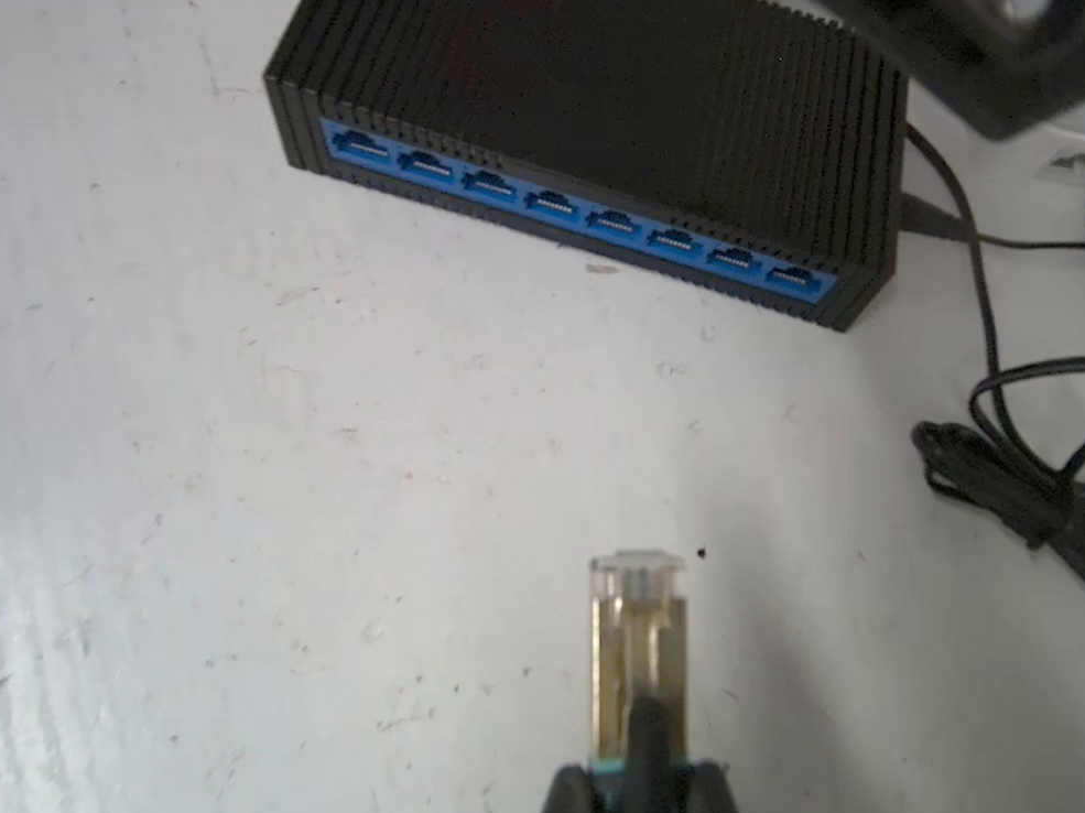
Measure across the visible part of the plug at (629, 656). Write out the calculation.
Physical size ≈ 1.2 cm
Edge pixels: (592, 656), (687, 656)
Size in the image = 687 - 592 = 95 px
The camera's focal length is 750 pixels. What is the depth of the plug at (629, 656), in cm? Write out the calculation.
Distance from the camera = focal length × physical size / size in the image = 750 × 1.2 / 95 = 9.5 cm
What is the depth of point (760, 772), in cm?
14.9
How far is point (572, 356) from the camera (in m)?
0.172
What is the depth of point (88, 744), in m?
0.130
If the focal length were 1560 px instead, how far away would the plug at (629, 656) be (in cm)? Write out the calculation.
Distance from the camera = focal length × physical size / size in the image = 1560 × 1.2 / 95 = 19.7 cm
